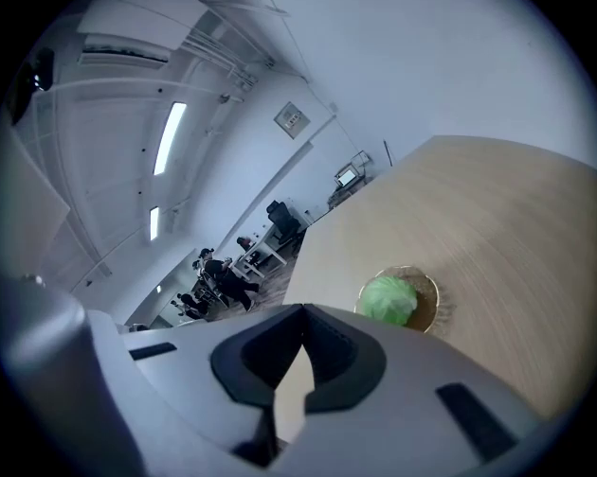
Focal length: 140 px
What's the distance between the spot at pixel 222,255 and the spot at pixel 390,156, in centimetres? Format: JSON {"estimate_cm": 528.2}
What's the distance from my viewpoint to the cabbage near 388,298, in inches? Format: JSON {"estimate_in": 7.5}
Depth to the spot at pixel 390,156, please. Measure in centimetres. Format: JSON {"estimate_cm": 138.1}
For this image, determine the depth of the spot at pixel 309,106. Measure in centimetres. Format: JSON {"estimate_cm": 191.1}
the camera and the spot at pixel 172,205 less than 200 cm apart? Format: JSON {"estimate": false}
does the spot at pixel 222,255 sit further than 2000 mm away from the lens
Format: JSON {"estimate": true}
